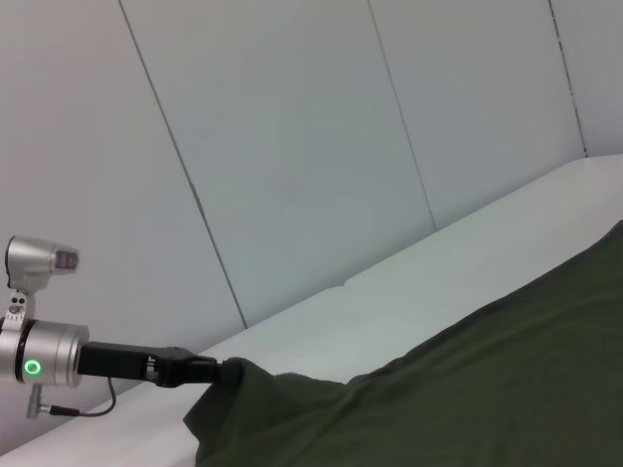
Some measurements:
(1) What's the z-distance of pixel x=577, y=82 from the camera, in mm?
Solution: It's about 1160 mm away.
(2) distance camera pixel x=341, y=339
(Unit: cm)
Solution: Looks like 72.6 cm.
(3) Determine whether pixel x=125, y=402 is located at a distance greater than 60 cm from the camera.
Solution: Yes.
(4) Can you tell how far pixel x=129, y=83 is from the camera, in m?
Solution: 0.827 m.
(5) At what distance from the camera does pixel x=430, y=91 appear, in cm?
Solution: Maybe 105.8 cm.
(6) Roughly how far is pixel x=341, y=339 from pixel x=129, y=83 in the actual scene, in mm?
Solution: They're about 448 mm apart.
